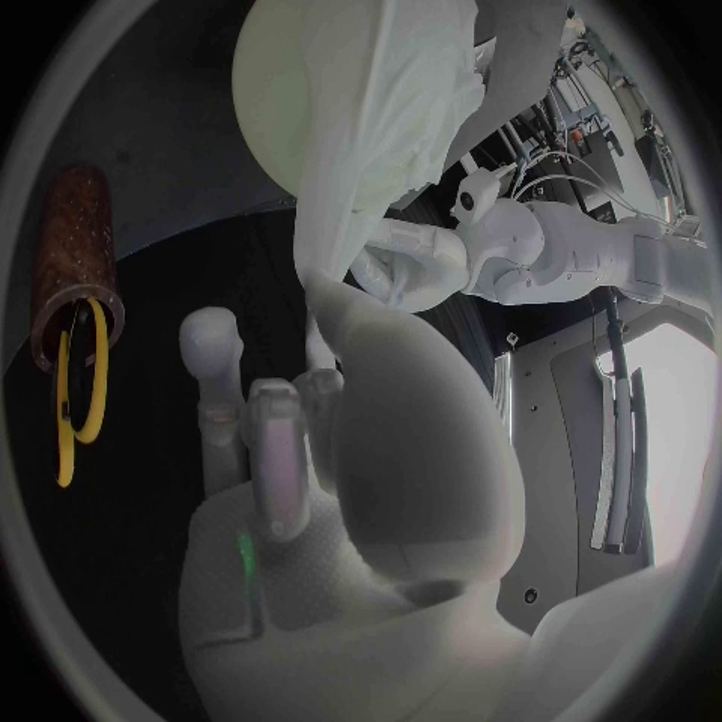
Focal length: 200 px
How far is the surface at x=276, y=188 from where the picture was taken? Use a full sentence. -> Relative to the camera, the surface at x=276, y=188 sits at a depth of 24.0 centimeters.
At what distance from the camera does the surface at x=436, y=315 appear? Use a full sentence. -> The surface at x=436, y=315 lies at roughly 134.9 centimeters from the camera.
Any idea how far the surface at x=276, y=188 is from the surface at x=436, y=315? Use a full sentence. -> Measured in 3D, the distance from the surface at x=276, y=188 to the surface at x=436, y=315 is 130.8 centimeters.
